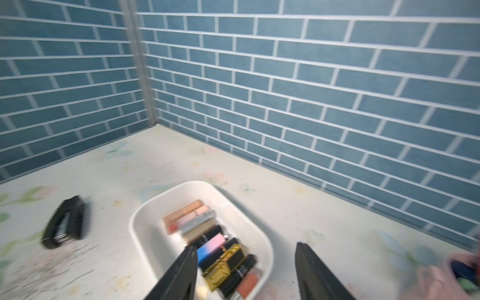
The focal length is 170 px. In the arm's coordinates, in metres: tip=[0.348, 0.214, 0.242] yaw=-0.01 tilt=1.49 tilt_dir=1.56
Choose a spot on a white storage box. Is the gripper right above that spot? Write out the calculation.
White storage box: at (160, 247)
Going straight down, the gripper lands: below the image
Offset right in the image: about -0.147 m
Offset up in the image: about 0.140 m
Image right, in the arm's axes = (cos(yaw), sin(yaw)) = (cos(-0.01), sin(-0.01)) = (1.000, -0.010)
Image up, in the arm's axes = (-sin(yaw), cos(yaw)) = (0.010, 1.000)
Move = offset right * image right + offset up * image up = -0.147 * (1.000, -0.010) + 0.140 * (0.010, 1.000) = (-0.146, 0.141) m
Goal = tip + move = (0.348, 0.214) + (-0.146, 0.141) = (0.202, 0.355) m
Distance to move = sqrt((-0.146)^2 + 0.141^2) = 0.203 m
Lined up (within 0.02 m)? 0.203 >= 0.02, so no
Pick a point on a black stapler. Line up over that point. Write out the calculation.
Black stapler: at (64, 227)
Going straight down, the gripper lands: below the image
Offset right in the image: about -0.329 m
Offset up in the image: about 0.149 m
Image right, in the arm's axes = (cos(yaw), sin(yaw)) = (cos(-0.01), sin(-0.01)) = (1.000, -0.010)
Image up, in the arm's axes = (-sin(yaw), cos(yaw)) = (0.010, 1.000)
Move = offset right * image right + offset up * image up = -0.329 * (1.000, -0.010) + 0.149 * (0.010, 1.000) = (-0.328, 0.152) m
Goal = tip + move = (0.348, 0.214) + (-0.328, 0.152) = (0.020, 0.366) m
Distance to move = sqrt((-0.328)^2 + 0.152^2) = 0.362 m
Lined up before moving (within 0.02 m)? 0.362 >= 0.02, so no
